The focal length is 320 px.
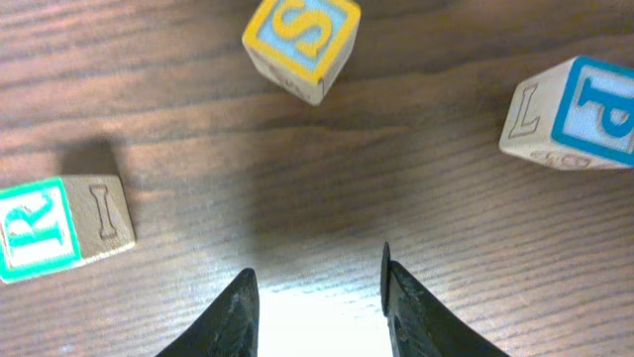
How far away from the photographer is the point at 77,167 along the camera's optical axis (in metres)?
0.136

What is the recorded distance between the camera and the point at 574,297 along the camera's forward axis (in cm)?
13.1

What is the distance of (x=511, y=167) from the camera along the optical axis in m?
0.132

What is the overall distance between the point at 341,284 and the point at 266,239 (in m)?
0.036

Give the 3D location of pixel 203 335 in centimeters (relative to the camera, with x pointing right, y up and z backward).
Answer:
(-2.0, -2.9, -5.7)

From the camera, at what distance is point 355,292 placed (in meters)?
0.133

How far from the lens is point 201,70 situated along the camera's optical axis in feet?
0.444

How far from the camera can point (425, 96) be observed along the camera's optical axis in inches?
5.25

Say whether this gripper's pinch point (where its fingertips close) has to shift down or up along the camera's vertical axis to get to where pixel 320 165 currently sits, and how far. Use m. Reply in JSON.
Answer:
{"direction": "up", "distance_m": 0.040}

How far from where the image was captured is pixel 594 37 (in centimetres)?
13.2

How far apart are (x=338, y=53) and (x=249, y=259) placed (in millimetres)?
87

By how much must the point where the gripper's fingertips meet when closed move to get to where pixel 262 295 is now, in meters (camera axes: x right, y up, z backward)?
(-0.021, -0.014, -0.039)

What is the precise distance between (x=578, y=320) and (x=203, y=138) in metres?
0.172

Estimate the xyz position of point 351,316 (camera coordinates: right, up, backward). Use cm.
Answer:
(1.5, -5.8, -13.3)

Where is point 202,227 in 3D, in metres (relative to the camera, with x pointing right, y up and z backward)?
(-0.047, -0.021, -0.134)

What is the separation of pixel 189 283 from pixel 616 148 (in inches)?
6.34

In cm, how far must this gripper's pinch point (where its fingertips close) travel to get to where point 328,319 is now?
4.5

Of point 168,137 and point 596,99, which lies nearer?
point 596,99

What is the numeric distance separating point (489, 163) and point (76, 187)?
157 millimetres

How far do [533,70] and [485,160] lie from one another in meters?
0.042

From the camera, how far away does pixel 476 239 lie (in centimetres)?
13.2

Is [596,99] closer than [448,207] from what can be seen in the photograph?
Yes

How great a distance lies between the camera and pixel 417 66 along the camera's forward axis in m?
0.134

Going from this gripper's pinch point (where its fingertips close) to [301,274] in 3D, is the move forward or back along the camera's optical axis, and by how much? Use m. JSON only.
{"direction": "forward", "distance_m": 0.038}
